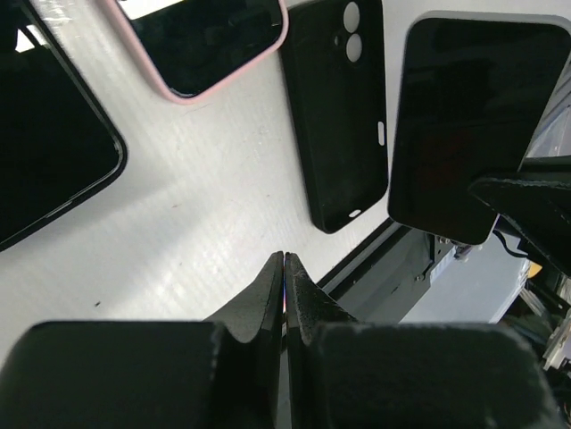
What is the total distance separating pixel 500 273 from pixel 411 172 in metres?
0.579

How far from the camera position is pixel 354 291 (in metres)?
0.337

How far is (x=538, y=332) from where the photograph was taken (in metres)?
2.661

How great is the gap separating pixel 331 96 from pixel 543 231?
0.490 feet

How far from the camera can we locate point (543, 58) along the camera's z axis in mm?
155

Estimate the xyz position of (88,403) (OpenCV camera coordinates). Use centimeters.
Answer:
(-1.7, 1.6, 2.9)

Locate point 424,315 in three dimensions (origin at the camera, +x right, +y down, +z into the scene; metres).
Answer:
(0.191, 0.134, 0.487)

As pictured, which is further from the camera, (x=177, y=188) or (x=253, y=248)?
(x=253, y=248)

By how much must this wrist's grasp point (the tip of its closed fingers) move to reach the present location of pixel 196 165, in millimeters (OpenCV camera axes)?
(-46, -45, 33)

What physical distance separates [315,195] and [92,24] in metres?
0.156

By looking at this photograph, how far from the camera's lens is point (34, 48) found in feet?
0.382

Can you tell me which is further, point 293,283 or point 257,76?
point 257,76

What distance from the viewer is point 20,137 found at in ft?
0.403

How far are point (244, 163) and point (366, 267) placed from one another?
0.187 metres

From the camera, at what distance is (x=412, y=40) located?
17.3 centimetres

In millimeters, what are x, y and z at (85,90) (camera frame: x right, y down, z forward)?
(-76, -48, 130)

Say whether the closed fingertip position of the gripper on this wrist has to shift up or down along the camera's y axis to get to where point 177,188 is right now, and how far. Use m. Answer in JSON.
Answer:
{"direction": "up", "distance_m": 0.034}

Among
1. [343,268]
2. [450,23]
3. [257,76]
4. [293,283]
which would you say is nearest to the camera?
[293,283]

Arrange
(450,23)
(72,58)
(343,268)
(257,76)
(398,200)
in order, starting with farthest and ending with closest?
1. (343,268)
2. (398,200)
3. (257,76)
4. (450,23)
5. (72,58)

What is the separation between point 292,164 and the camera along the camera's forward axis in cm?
22.6

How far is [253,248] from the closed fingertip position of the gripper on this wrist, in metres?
0.085

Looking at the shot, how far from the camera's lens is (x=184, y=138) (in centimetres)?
17.3

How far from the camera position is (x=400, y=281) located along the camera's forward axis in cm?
39.0

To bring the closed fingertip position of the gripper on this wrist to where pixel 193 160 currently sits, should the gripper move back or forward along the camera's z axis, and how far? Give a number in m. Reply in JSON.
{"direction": "forward", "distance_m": 0.031}

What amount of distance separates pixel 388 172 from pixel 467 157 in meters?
0.106

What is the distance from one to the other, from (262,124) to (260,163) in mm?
23

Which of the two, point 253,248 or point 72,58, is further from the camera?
point 253,248
